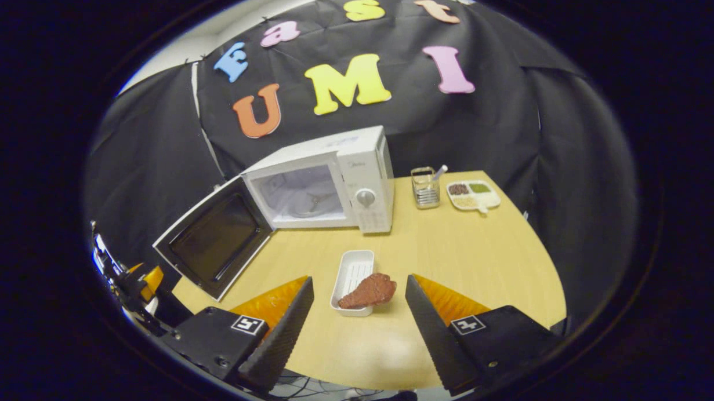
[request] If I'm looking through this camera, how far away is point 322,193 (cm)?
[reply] 64.8 centimeters
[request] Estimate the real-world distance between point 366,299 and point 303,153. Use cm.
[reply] 41.0 centimeters
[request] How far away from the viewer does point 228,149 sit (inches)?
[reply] 35.4 inches
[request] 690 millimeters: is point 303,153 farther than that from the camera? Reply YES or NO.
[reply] NO
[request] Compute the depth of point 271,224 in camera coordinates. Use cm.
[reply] 58.6 centimeters
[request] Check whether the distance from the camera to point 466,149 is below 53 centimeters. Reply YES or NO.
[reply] NO
